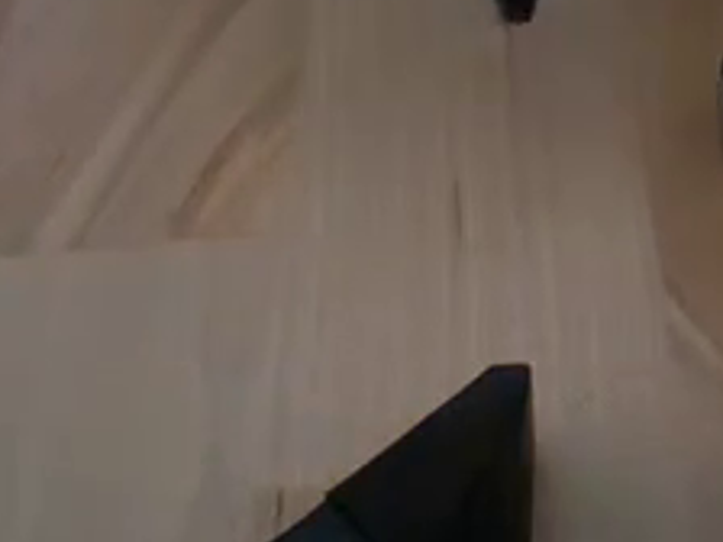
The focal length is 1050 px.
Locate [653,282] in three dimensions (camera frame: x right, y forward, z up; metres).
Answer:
(0.034, 0.118, -0.001)

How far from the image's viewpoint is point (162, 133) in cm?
14.7

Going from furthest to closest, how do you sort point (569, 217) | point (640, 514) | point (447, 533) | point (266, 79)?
point (266, 79), point (569, 217), point (640, 514), point (447, 533)

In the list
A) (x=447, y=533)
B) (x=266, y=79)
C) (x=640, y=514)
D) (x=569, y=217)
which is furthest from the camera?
(x=266, y=79)

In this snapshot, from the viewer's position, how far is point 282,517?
11.3 centimetres

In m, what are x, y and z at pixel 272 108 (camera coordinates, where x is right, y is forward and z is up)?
(-0.011, 0.145, 0.022)

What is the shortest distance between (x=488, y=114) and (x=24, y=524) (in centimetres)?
7.2

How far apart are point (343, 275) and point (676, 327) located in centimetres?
4.0

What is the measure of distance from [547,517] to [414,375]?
0.073ft

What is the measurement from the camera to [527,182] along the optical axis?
12.9cm

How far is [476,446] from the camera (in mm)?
84

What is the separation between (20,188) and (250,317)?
0.131ft

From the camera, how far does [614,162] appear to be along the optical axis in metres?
0.13

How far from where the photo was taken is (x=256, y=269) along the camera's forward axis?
5.17 inches

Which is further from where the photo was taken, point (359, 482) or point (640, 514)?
point (640, 514)

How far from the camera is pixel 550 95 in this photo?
0.446 feet

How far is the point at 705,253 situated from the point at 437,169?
0.04 meters

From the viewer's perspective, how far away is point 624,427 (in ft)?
0.36

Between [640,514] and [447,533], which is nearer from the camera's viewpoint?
[447,533]

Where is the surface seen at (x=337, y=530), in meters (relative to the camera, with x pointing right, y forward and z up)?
(-0.001, 0.071, -0.017)

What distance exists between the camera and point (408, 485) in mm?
78
